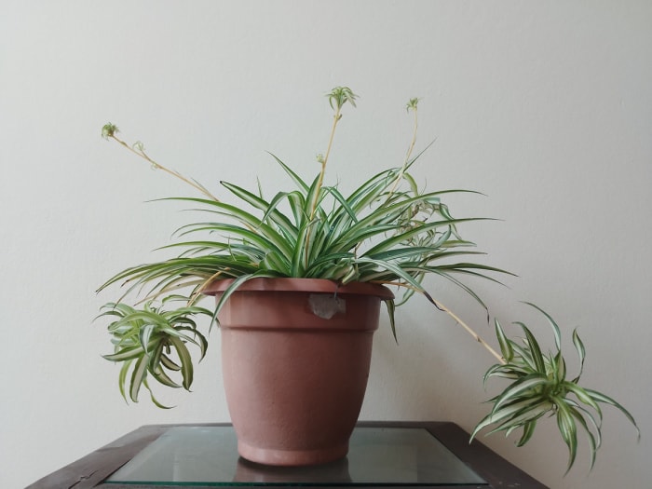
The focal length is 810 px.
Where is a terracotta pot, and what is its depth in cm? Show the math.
Position in the image: (296, 364)
Edge pixels: (283, 465), (309, 278)
Apparent span = sqrt((309 - 283)^2 + (465 - 278)^2) = 189 px
Actual span: about 23.2 cm
Distance = focal length * actual span / apparent span = 810 * 23.2 / 189 = 99.4 cm
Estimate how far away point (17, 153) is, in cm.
135.0
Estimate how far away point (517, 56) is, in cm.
140.3
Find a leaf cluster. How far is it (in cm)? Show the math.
Position in the image: (544, 392)
Edge pixels: (495, 334), (600, 441)
Apparent span = sqrt((600 - 495)^2 + (441 - 334)^2) = 150 px
Actual span: about 16.9 cm
Distance = focal length * actual span / apparent span = 810 * 16.9 / 150 = 91.3 cm
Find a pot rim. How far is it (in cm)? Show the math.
Position in the image: (303, 286)
Edge pixels: (210, 284), (392, 293)
Apparent span = sqrt((392 - 210)^2 + (293 - 284)^2) = 182 px
Actual span: about 22.0 cm
Distance = focal length * actual span / apparent span = 810 * 22.0 / 182 = 97.9 cm
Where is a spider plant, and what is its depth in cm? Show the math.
Position in the image: (337, 254)
Edge pixels: (114, 277), (579, 340)
Apparent span = sqrt((579 - 114)^2 + (340 - 277)^2) = 469 px
Actual span: about 59.7 cm
Distance = focal length * actual span / apparent span = 810 * 59.7 / 469 = 103.1 cm
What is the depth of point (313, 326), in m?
0.990
